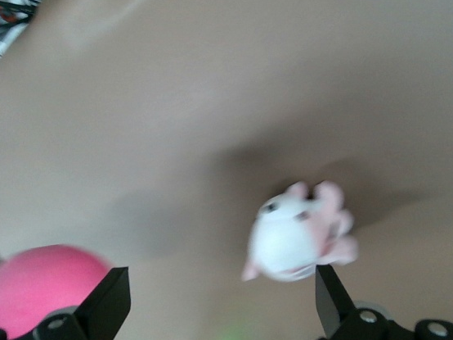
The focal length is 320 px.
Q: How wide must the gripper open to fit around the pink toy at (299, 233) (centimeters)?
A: 11.1 cm
